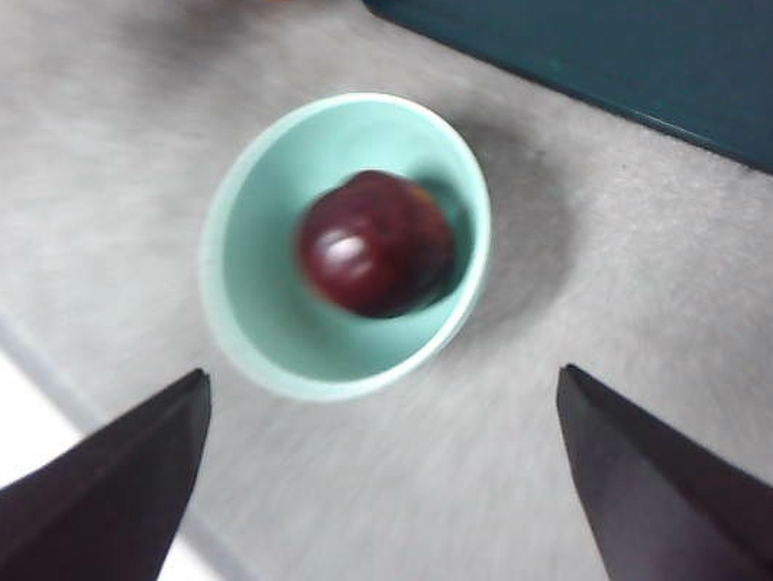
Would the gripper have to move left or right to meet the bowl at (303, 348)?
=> Left
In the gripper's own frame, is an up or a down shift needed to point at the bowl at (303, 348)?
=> Down
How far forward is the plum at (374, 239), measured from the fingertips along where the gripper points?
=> 11.8 centimeters
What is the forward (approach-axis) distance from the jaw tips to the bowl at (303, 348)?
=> 12.6 centimeters
